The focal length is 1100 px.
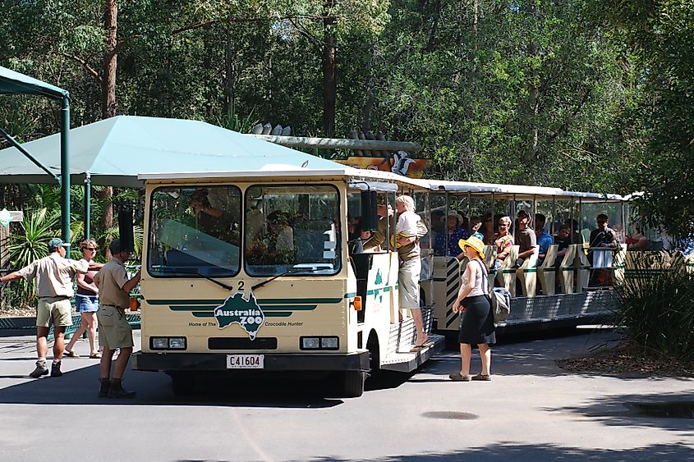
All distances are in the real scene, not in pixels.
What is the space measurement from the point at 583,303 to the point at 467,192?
149 inches

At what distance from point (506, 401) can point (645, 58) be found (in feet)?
21.7

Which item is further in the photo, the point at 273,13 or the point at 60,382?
the point at 273,13

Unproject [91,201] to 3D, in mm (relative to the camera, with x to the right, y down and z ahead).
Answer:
(-5862, -679, 25297)

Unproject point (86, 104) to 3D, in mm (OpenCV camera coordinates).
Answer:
(-8548, -4153, 36188)

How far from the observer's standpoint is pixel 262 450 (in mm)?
8906

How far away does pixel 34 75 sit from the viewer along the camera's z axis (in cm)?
3123

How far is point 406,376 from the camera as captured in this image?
45.8 ft

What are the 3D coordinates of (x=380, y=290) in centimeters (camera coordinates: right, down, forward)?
(38, 68, 1255)

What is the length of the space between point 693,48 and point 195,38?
78.4 feet

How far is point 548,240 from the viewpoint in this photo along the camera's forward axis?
19578 millimetres

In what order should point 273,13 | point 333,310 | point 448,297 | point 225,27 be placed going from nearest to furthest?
point 333,310 → point 448,297 → point 273,13 → point 225,27

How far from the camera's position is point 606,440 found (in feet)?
31.2

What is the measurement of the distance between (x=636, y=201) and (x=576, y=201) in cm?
542

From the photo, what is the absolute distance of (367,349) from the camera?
12.1 meters

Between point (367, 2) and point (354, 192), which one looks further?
point (367, 2)

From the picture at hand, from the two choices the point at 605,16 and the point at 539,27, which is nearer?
the point at 605,16

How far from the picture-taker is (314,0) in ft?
95.4

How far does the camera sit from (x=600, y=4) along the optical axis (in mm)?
16922

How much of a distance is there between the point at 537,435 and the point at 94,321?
8258 millimetres

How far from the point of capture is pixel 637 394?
40.5 ft

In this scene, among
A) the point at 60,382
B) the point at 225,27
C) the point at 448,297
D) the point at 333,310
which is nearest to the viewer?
the point at 333,310

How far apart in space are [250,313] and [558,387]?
13.0 ft
